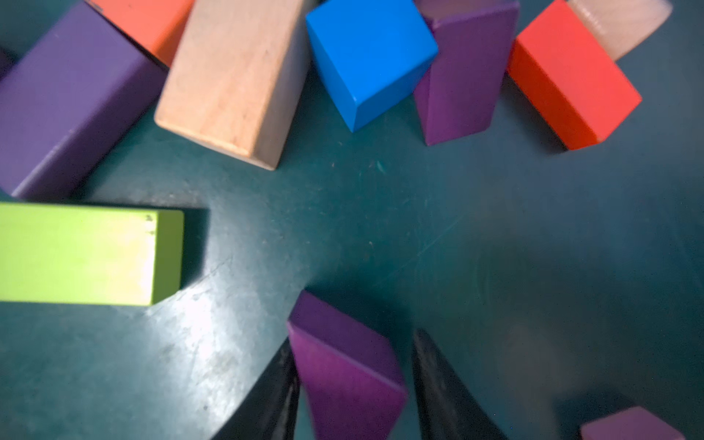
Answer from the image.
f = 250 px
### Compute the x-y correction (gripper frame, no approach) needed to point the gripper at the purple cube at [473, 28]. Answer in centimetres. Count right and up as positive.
(3.7, 10.0)

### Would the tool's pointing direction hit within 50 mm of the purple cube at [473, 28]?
no

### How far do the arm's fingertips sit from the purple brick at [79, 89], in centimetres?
13.0

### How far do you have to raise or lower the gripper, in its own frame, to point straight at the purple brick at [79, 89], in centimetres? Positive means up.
8.4

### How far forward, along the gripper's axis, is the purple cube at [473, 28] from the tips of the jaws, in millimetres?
30

